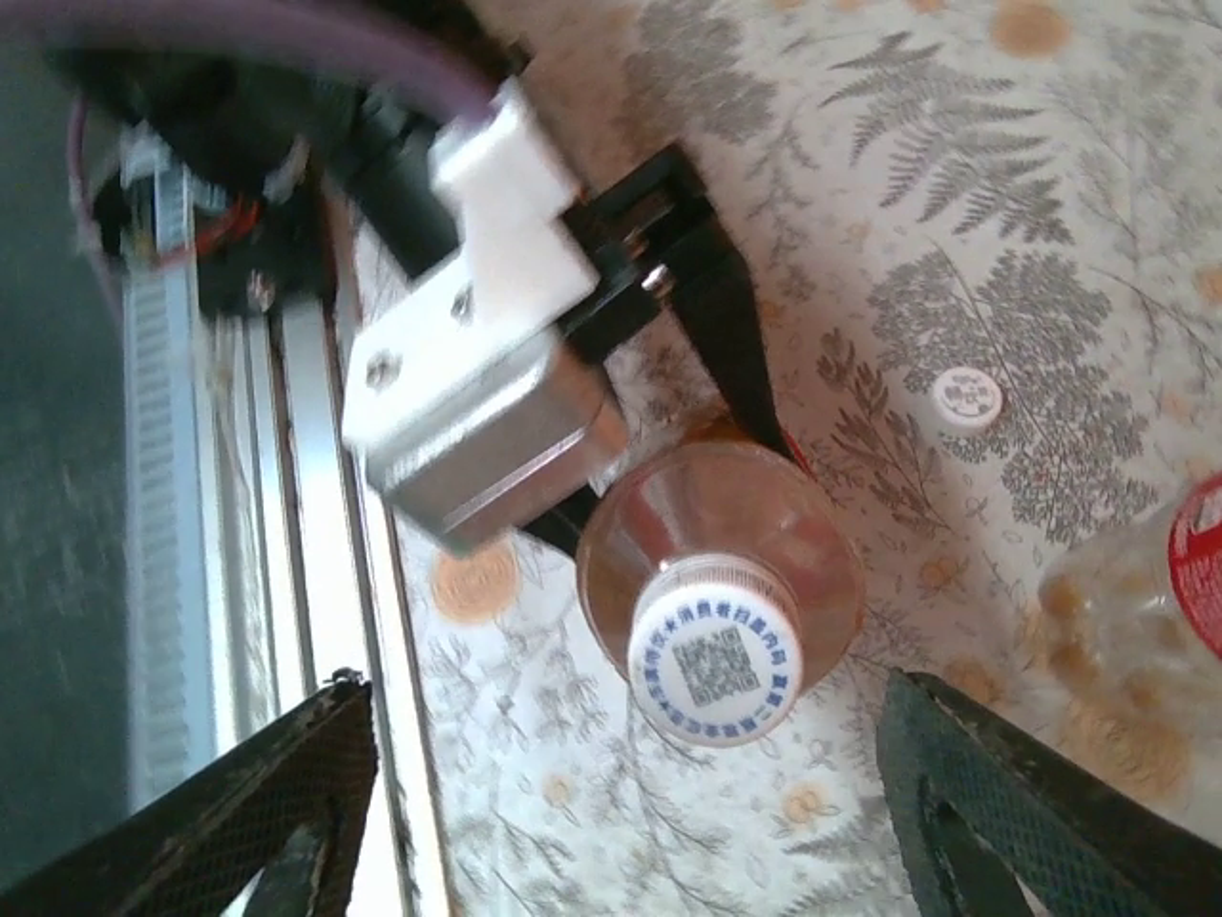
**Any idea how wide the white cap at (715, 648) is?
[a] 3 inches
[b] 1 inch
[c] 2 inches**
[b] 1 inch

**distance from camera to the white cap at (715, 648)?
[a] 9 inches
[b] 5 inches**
[b] 5 inches

